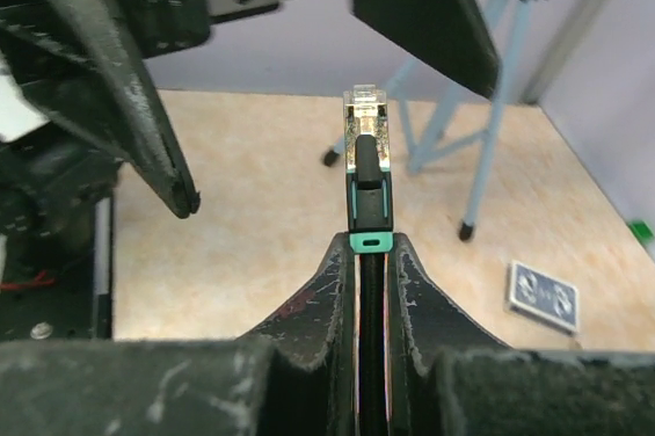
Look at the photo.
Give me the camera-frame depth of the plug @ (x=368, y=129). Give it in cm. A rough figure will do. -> about 13 centimeters
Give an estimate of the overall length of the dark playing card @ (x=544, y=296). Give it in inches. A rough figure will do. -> about 4 inches
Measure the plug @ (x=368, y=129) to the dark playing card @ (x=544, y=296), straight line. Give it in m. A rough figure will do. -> about 0.53 meters
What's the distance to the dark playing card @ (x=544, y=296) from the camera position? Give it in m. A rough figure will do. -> about 0.60 meters
